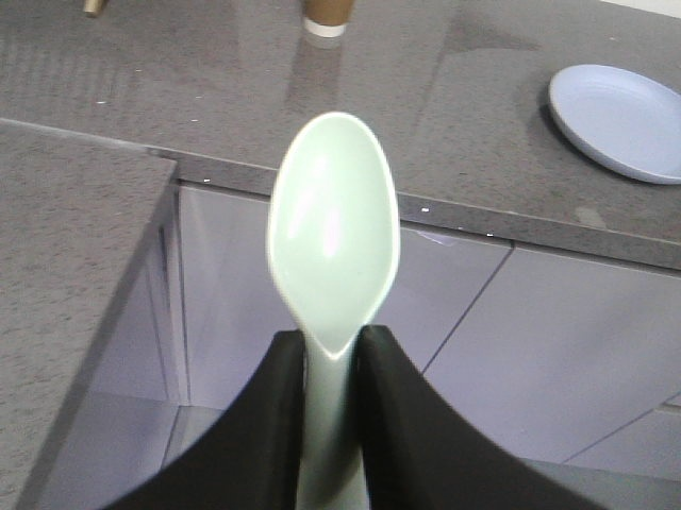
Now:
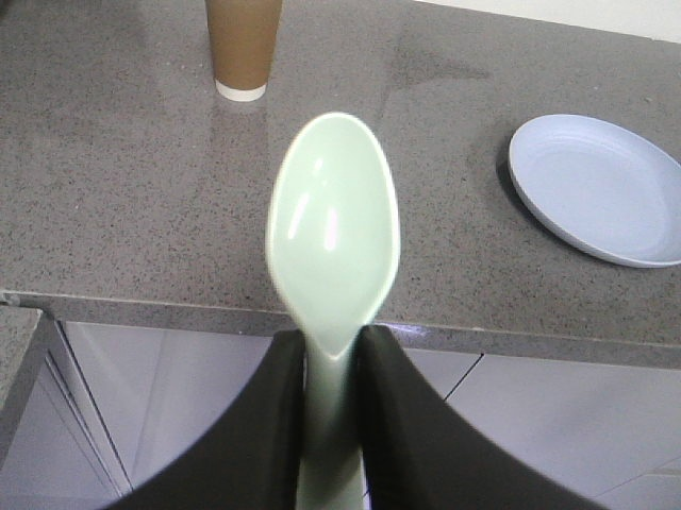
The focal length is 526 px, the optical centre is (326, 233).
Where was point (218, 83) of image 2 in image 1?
[305, 19]
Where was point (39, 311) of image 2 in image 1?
[174, 162]
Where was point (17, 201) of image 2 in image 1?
[154, 88]
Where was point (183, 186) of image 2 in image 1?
[278, 92]
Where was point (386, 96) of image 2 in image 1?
[446, 43]
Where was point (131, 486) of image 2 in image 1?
[196, 376]
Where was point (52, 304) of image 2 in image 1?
[181, 159]
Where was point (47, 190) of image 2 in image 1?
[176, 83]
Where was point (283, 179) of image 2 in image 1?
moved
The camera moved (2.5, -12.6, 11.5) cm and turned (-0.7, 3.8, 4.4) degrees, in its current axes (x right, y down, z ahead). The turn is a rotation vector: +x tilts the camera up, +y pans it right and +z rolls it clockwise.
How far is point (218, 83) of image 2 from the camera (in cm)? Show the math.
Same point in image 1: (305, 19)
Lens distortion: small
With the camera's turn undone = (305, 19) rotated by (0.7, -3.8, -4.4) degrees = (253, 14)
Parallax in y = 14 - 83 = -69 px
Pixels from centre = 14 - 233 = -219 px
Depth = (focal length * move down - pixels from centre * move ahead) / parallax = (526 * (-12.6) - (-219) * 11.5) / (-69) = (-6627.6 - (-2518.5)) / (-69) = -4109.1 / (-69) = 59.6 cm
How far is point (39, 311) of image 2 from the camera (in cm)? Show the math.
Same point in image 1: (174, 162)
Lens distortion: small
With the camera's turn undone = (174, 162) rotated by (0.7, -3.8, -4.4) degrees = (130, 167)
Parallax in y = 167 - 311 = -144 px
Pixels from centre = 167 - 233 = -66 px
Depth = (focal length * move down - pixels from centre * move ahead) / parallax = (526 * (-12.6) - (-66) * 11.5) / (-144) = (-6627.6 - (-759)) / (-144) = -5868.6 / (-144) = 40.8 cm
